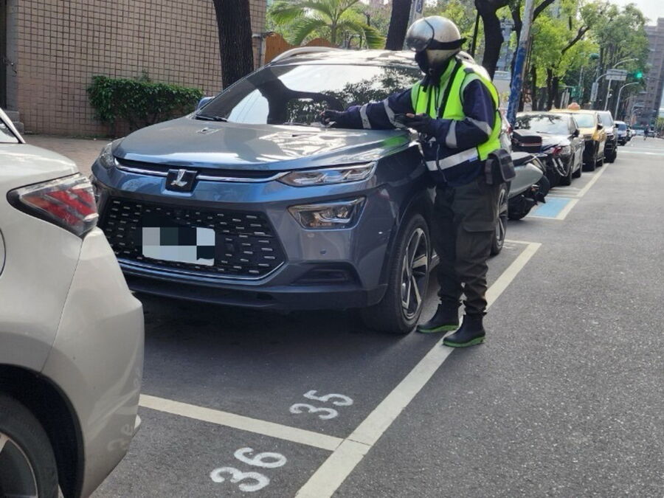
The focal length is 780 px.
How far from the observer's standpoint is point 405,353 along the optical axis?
4652mm

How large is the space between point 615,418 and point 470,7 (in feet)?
136

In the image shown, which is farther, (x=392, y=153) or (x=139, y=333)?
(x=392, y=153)

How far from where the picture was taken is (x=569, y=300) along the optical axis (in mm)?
6105

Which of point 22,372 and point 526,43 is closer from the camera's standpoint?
point 22,372

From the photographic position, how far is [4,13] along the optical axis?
45.1 feet

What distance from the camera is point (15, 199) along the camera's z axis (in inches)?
79.9

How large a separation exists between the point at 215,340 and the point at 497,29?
1604cm

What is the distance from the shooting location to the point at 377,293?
4.38 metres

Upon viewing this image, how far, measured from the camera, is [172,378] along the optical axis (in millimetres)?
4047

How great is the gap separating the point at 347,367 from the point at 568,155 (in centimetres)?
1211

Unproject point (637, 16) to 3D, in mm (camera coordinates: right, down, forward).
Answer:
(27746, -21137, 70750)

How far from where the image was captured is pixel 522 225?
33.2 ft

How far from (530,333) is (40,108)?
11541 millimetres

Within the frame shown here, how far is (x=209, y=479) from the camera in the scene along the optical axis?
3.03m

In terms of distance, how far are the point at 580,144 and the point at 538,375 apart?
43.9ft

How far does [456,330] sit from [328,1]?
15240 mm

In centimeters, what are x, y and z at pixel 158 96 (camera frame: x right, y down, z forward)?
(-335, -296, 1506)

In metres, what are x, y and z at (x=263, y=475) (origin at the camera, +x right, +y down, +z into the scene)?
(-0.27, 0.90, 3.07)

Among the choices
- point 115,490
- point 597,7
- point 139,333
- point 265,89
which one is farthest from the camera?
point 597,7

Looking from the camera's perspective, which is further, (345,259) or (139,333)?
(345,259)

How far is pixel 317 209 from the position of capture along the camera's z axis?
13.4 ft

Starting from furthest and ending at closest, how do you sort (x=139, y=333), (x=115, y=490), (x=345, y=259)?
1. (x=345, y=259)
2. (x=115, y=490)
3. (x=139, y=333)
